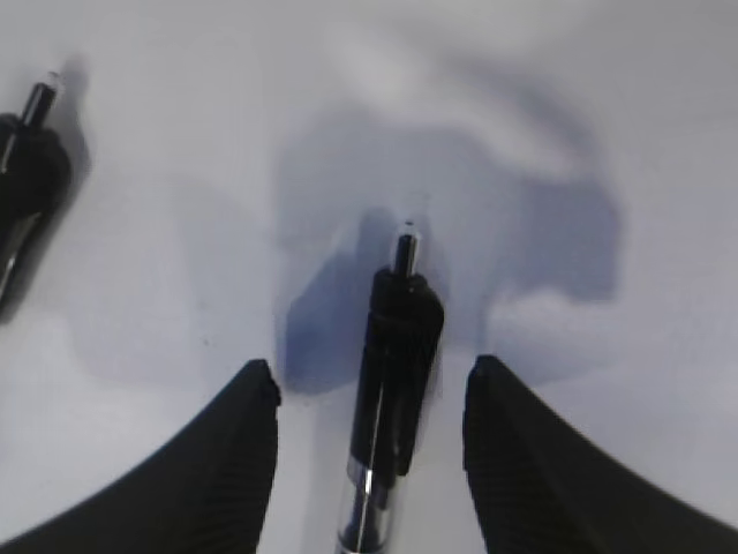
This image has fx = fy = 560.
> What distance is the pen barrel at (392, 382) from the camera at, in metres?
0.121
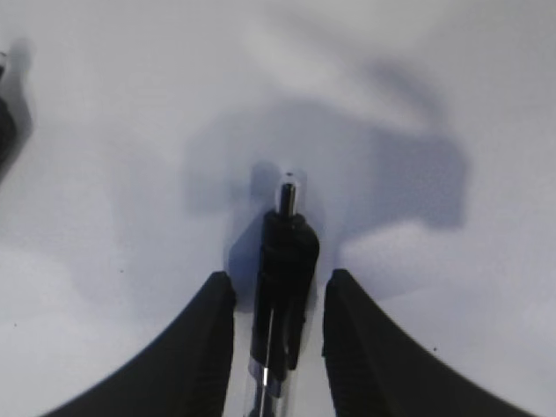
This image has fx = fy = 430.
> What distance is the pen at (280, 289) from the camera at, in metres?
0.118
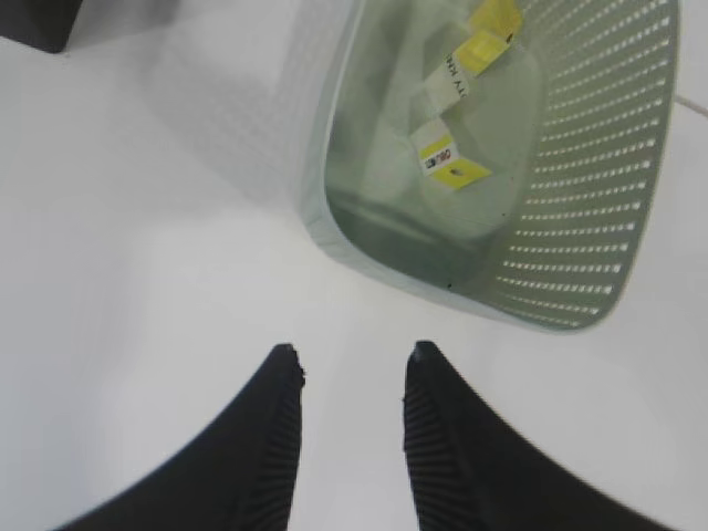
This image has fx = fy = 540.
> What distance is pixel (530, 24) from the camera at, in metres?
0.322
